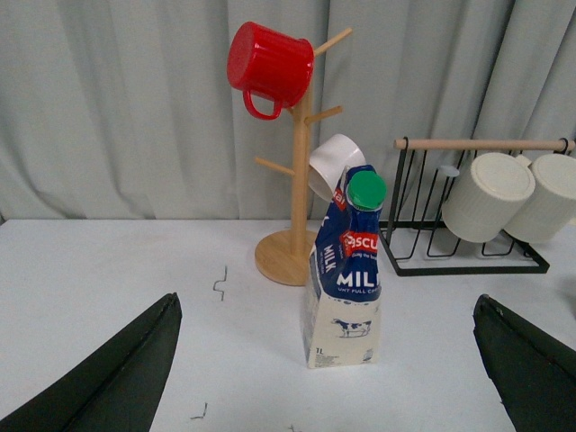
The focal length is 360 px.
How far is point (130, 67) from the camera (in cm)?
45.6
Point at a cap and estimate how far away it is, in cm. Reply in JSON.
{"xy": [366, 186], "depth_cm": 28.3}
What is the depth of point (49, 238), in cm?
58.0
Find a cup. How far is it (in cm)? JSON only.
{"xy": [271, 63], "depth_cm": 34.5}
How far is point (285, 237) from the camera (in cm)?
55.9
